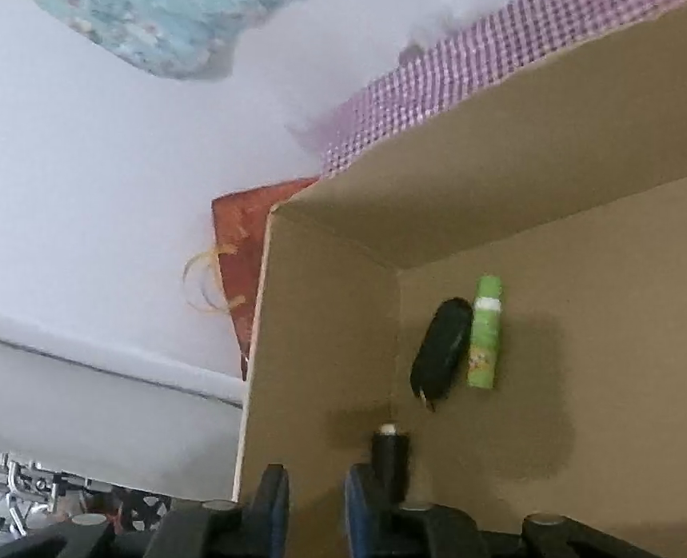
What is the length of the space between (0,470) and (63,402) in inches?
32.04

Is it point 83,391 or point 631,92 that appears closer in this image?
point 631,92

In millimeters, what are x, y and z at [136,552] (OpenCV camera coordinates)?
(-31, 41, 79)

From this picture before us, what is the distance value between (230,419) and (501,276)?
0.835 m

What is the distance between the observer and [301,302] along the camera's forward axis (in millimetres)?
360

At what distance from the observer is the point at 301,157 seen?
1193 mm

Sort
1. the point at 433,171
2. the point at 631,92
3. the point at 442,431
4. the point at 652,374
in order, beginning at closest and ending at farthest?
the point at 631,92 → the point at 652,374 → the point at 433,171 → the point at 442,431

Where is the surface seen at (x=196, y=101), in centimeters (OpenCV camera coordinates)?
(-27.0, -33.4, 105.7)

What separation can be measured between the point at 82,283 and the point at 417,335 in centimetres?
64.8

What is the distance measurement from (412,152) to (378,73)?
852 mm

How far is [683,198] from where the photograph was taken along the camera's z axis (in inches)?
11.04

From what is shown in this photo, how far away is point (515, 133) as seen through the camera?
0.278 meters

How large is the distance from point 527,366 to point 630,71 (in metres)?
0.174

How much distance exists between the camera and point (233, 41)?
1.028 m

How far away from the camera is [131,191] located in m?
0.934

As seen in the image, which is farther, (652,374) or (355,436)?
(355,436)

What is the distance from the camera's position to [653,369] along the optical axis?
10.57 inches

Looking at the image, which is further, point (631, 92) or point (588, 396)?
point (588, 396)

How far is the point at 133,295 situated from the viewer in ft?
2.960

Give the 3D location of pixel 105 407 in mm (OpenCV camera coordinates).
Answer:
(-411, 217, 955)

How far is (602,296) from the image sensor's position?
0.304 m

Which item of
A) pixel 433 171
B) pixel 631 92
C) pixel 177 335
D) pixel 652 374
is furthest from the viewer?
pixel 177 335

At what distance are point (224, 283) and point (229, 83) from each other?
46.6 cm
